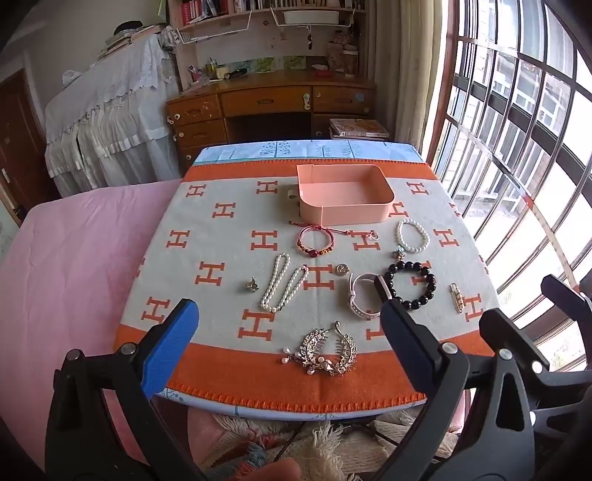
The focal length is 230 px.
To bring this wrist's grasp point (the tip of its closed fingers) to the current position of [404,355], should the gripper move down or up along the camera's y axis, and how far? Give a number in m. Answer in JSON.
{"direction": "down", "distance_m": 0.017}

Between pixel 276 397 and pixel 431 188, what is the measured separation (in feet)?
1.754

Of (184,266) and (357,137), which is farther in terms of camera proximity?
(357,137)

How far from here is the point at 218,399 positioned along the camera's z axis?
22.2cm

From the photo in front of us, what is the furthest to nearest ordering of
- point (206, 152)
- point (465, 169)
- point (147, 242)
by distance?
1. point (465, 169)
2. point (206, 152)
3. point (147, 242)

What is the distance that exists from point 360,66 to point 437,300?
148.6cm

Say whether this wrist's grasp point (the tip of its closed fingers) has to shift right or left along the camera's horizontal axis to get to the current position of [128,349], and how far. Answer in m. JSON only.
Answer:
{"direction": "left", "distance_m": 0.061}

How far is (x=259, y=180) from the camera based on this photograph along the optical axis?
51.2 centimetres

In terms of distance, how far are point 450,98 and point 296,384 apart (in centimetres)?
114.9

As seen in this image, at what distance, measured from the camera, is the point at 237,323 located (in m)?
0.297

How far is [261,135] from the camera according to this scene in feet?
4.425

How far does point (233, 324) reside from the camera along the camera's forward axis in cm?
29.6

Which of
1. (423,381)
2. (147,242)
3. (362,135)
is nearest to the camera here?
(423,381)

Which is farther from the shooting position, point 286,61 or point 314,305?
point 286,61

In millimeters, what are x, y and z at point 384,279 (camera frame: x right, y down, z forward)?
(144, 72, 324)

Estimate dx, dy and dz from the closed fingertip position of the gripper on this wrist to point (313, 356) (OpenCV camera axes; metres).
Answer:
(0.029, 0.123, 0.128)

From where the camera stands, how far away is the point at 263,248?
38.3cm

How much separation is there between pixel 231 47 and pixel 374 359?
1.860 metres

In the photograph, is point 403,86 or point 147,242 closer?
point 147,242

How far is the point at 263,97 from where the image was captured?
3.476 feet

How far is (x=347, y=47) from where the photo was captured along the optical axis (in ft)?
3.713

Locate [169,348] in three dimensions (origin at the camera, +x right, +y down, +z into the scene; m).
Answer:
(-0.049, 0.048, 0.075)

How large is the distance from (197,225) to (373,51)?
1.323m

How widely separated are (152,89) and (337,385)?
1.589 metres

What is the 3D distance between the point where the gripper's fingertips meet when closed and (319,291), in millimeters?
205

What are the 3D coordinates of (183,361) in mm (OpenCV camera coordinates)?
(-149, 180, 256)

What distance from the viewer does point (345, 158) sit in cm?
56.3
